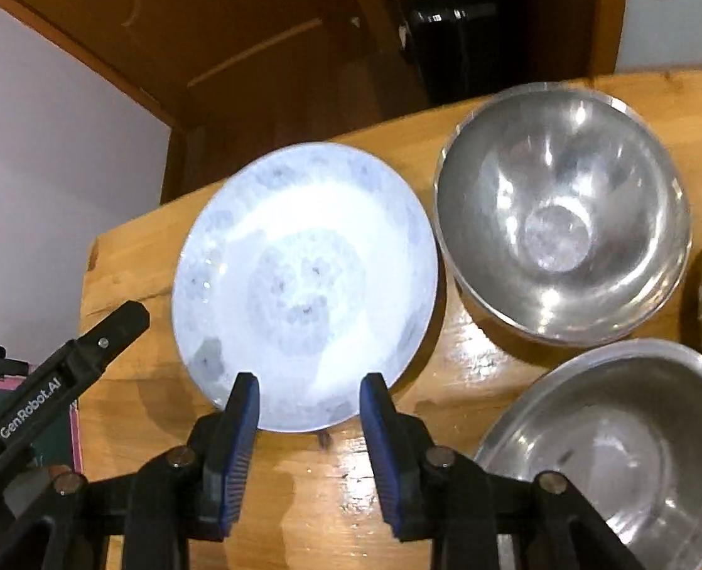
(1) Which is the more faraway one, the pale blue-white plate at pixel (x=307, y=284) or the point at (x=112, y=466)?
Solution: The point at (x=112, y=466) is more distant.
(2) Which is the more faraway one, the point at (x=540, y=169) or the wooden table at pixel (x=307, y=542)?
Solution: The wooden table at pixel (x=307, y=542) is more distant.
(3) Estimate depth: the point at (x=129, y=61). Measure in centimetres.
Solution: 97.4 cm or so.
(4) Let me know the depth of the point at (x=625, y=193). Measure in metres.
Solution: About 0.145 m.
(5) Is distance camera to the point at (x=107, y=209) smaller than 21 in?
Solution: No.
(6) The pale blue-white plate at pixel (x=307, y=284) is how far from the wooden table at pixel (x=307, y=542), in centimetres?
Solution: About 16.9 cm.
